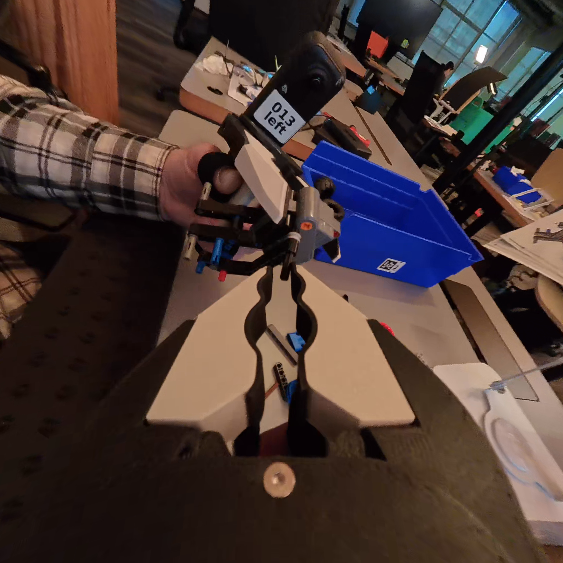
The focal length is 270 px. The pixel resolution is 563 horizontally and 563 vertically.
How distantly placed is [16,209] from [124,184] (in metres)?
0.245

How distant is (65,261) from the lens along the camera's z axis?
0.248 meters

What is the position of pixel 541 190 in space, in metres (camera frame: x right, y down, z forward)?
(1.629, -0.558, 1.707)

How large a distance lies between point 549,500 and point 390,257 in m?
0.366

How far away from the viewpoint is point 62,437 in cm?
17.0

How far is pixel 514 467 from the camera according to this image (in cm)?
32.3

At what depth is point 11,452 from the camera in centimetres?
15.7

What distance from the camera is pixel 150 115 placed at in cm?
195.9

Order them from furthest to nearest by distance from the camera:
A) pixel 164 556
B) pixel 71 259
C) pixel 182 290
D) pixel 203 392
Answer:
pixel 182 290 → pixel 71 259 → pixel 203 392 → pixel 164 556

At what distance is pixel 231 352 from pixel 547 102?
8.436 ft

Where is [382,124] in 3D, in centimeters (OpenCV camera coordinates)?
(42.8, -65.5, 116.8)

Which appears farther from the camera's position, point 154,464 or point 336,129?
point 336,129

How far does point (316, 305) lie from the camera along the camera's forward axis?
0.102 m

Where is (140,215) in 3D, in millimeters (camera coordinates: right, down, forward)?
(-152, -70, 296)

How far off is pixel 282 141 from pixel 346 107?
1.033 m

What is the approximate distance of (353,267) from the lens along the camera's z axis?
18.13 inches

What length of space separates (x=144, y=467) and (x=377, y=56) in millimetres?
6419

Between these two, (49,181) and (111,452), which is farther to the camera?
(49,181)

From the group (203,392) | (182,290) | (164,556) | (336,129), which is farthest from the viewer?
(336,129)

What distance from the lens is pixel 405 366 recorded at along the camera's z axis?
0.076 metres

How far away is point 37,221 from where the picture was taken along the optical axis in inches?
15.34

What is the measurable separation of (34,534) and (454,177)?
1208 mm

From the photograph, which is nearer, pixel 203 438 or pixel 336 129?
pixel 203 438
